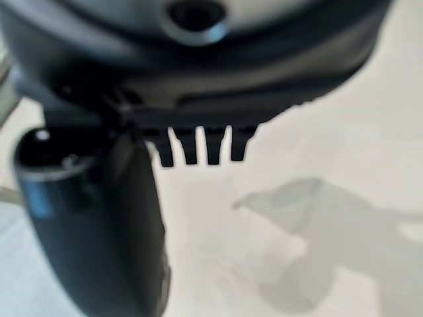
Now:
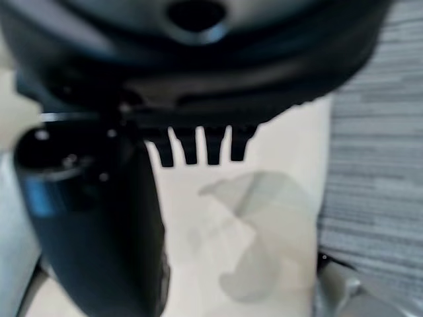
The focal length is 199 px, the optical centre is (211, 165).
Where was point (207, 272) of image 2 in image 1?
out of view
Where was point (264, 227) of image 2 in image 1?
out of view
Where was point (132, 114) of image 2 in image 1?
on the gripper
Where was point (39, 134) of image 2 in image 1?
on the gripper
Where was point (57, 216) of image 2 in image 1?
on the gripper
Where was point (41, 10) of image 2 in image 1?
on the gripper
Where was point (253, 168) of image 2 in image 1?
[399, 305]
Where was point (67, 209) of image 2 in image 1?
on the gripper
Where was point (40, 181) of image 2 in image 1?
on the gripper
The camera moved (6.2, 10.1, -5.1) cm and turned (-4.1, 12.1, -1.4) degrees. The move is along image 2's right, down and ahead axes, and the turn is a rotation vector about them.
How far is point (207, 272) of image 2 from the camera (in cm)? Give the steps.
In image 1: out of view, so can't triangulate
Estimated depth ~ 22.1 cm
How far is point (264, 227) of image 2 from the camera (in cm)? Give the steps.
In image 1: out of view, so can't triangulate
Estimated depth ~ 22.0 cm
